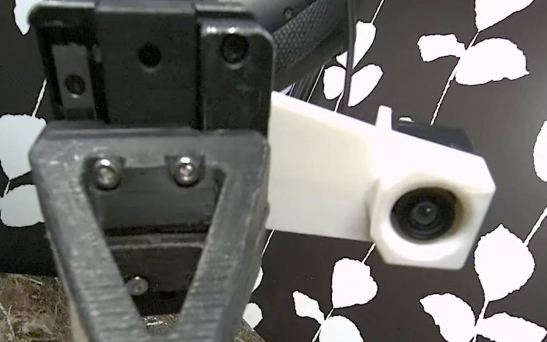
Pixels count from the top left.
Prompt: Which is nearer to the camera, would you say: point column 411, row 78 or point column 386, row 153?
Response: point column 386, row 153

Prompt: How long would a straight line from point column 386, row 153 to point column 219, row 65 be? (Unit: inches) A rough figure will do.
Response: 2

Prompt: Is distance camera to point column 219, row 65 smaller than 2 in? Answer yes or no.
Response: No

Prompt: Check whether the distance from the camera to point column 129, row 42 exceeds 9 in. Answer yes or no.
Response: No

Prompt: Guess how far point column 391, row 179 is from the lens. (Unit: inches) A rough figure will do.
Response: 5

Prompt: what is distance of point column 435, row 10 to the camera
(Unit: inches) A rough figure will do.
Response: 33

Prompt: How distant is point column 391, row 179 from point column 411, row 78? (Unit: inches) A rough figure will do.
Response: 29

